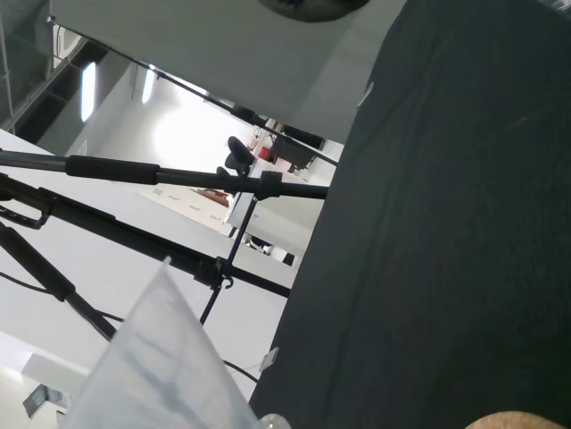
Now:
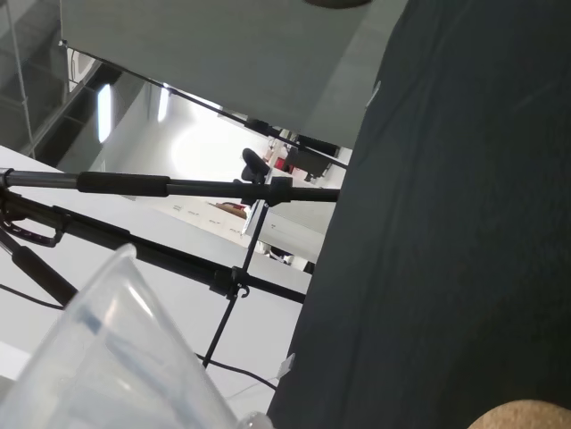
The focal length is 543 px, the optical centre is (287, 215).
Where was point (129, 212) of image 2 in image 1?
[114, 196]
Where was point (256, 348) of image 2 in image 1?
[233, 336]
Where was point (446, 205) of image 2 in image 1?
[438, 214]
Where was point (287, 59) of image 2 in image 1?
[279, 50]
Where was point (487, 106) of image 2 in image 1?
[482, 122]
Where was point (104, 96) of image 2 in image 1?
[89, 75]
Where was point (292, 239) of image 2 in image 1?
[274, 230]
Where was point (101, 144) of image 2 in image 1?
[83, 123]
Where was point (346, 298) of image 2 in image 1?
[333, 296]
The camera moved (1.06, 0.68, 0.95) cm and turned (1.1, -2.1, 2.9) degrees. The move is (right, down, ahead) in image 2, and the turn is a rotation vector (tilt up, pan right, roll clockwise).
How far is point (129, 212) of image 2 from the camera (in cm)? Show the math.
Same point in image 1: (114, 196)
Lens distortion: small
Without the rotation = (114, 196) rotated by (-1.1, 2.1, -2.9) degrees = (135, 215)
Disparity in x = 135 − 129 = 6 px, too small to triangulate
Estimated depth ≈ 234.4 cm
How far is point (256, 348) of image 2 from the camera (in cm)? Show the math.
Same point in image 1: (233, 336)
Lens distortion: small
Without the rotation = (233, 336) rotated by (-1.1, 2.1, -2.9) degrees = (259, 349)
Disparity in x = 259 − 256 = 3 px, too small to triangulate
Estimated depth ≈ 202.0 cm
